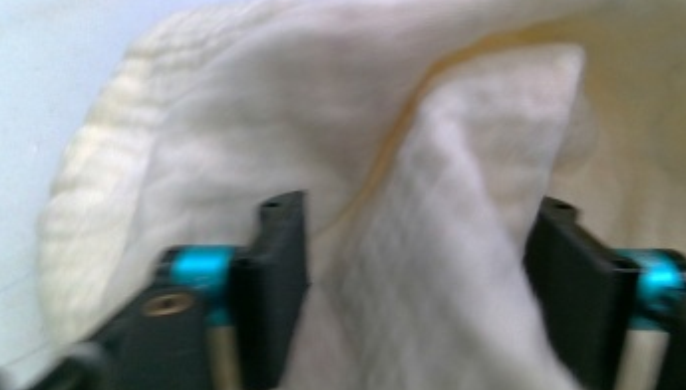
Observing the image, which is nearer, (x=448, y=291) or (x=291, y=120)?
(x=448, y=291)

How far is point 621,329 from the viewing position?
0.067 m

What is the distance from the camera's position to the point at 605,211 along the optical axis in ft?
0.364

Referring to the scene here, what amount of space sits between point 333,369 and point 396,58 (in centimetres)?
6.7

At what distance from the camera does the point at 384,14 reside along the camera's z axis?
0.299 feet

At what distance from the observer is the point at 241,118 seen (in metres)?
0.098

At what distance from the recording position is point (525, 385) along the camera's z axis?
0.220 feet

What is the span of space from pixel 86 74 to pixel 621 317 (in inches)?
8.13

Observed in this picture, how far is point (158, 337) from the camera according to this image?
5.9cm

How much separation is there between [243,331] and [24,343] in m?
0.083

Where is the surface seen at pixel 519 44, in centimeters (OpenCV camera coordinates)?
(4.0, -3.4, 9.5)

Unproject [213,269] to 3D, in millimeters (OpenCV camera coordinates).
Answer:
(-22, 13, 74)

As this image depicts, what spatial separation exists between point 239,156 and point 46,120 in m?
0.118

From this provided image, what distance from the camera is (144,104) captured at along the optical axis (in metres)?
0.131

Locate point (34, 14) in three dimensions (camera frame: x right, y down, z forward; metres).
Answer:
(-0.146, -0.086, 0.216)

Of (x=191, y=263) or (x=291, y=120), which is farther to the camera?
(x=291, y=120)

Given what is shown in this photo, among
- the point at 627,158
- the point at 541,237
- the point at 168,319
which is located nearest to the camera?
the point at 168,319

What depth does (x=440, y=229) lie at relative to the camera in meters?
0.080

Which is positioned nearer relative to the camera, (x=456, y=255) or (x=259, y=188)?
(x=456, y=255)

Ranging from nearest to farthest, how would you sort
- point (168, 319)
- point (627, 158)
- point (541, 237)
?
point (168, 319) → point (541, 237) → point (627, 158)

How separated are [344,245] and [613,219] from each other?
0.072 metres

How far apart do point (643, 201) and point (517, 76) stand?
0.165ft

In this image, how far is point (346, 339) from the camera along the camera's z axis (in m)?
0.091
